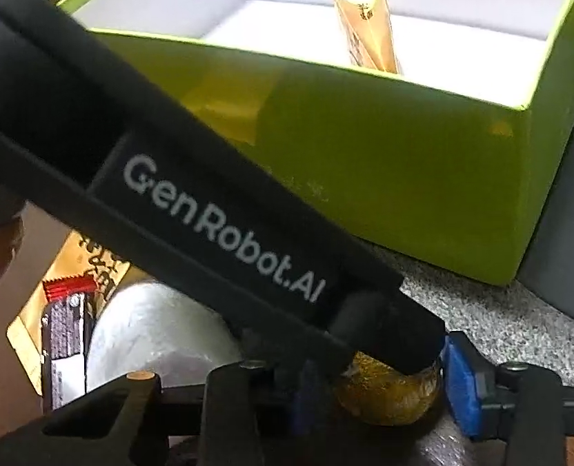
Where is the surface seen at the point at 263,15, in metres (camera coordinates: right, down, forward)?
(-0.023, -0.169, 0.377)

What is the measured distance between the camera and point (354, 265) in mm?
86

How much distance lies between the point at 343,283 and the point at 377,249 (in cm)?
13.2

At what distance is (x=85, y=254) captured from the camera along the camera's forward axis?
0.798 ft

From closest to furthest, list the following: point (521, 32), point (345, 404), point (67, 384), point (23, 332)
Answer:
point (345, 404)
point (67, 384)
point (23, 332)
point (521, 32)

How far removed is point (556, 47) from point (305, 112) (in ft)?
0.283

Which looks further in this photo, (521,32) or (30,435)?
(521,32)

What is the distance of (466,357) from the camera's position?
110mm

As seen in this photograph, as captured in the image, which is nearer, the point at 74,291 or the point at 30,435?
the point at 30,435

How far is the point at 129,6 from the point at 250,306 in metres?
0.308

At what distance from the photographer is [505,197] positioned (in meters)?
0.147

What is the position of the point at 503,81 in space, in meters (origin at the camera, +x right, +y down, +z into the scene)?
(0.118, -0.085, 0.259)

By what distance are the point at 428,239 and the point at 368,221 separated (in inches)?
1.07

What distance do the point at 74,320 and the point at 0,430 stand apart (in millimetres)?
81

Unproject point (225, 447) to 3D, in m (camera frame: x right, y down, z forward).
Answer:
(-0.010, 0.031, 0.071)

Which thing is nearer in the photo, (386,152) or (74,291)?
(386,152)

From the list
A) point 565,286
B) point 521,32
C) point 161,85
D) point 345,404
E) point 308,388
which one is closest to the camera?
point 308,388

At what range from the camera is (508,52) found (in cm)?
27.3

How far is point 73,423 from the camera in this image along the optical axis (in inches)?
3.16

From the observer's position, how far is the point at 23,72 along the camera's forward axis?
55mm

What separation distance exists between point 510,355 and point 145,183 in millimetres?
154

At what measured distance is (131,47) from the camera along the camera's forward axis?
21.4cm

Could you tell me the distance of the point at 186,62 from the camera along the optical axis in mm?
196
